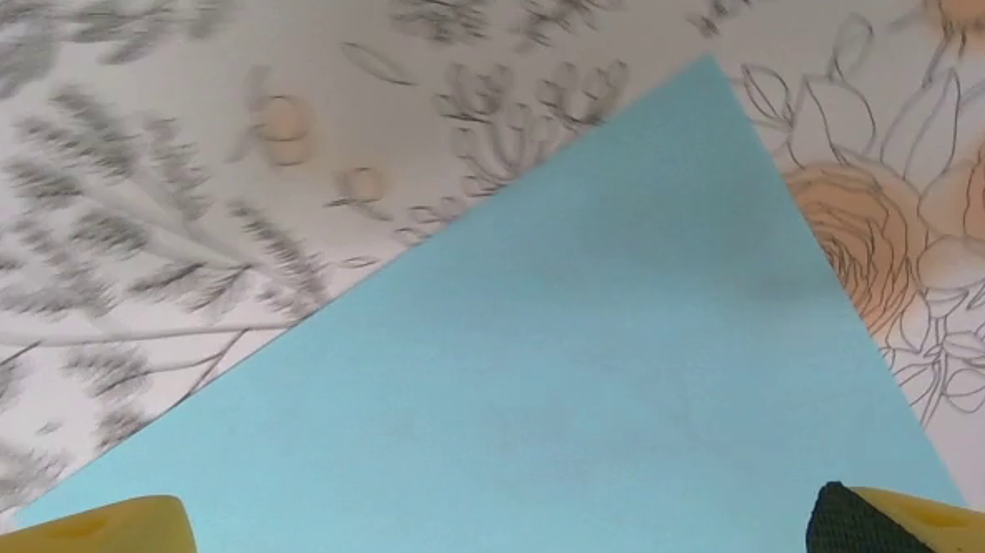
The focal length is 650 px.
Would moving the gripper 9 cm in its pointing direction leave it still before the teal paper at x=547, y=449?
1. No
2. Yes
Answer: 1. No
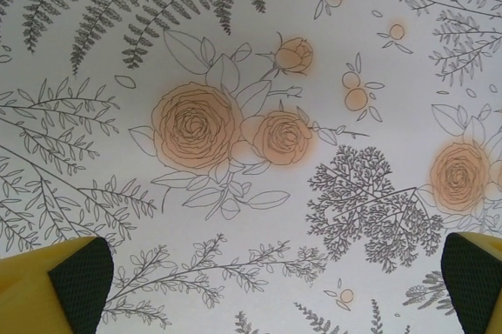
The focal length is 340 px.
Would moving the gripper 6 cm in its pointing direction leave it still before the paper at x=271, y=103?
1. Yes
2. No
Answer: 1. Yes
